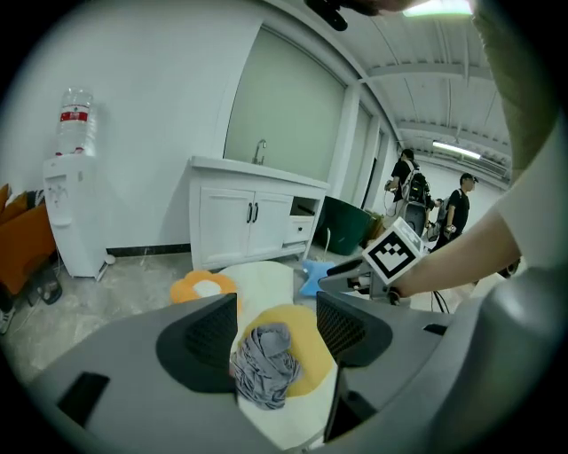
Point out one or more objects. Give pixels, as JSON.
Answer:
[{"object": "shorts", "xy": [264, 363]}]

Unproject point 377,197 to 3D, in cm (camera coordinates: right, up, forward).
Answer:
(248.8, 78.8, 300.5)

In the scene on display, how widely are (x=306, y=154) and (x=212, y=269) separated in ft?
5.338

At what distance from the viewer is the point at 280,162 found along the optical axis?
1412 millimetres

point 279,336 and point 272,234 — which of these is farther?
point 272,234

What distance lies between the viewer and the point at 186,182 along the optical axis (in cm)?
86.8

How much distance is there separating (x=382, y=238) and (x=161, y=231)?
4.368ft

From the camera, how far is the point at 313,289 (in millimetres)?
609

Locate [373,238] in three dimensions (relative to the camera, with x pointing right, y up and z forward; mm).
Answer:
(1598, -186, 2077)

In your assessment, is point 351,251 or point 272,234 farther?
point 351,251

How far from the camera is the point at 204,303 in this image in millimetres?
66

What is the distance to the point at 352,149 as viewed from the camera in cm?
205.8

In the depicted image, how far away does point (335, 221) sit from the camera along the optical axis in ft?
4.639

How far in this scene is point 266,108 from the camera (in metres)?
1.062

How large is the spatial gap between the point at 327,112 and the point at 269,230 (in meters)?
1.862

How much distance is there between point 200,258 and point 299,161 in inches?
58.74

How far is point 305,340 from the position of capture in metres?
0.401

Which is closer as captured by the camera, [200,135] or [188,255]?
[200,135]
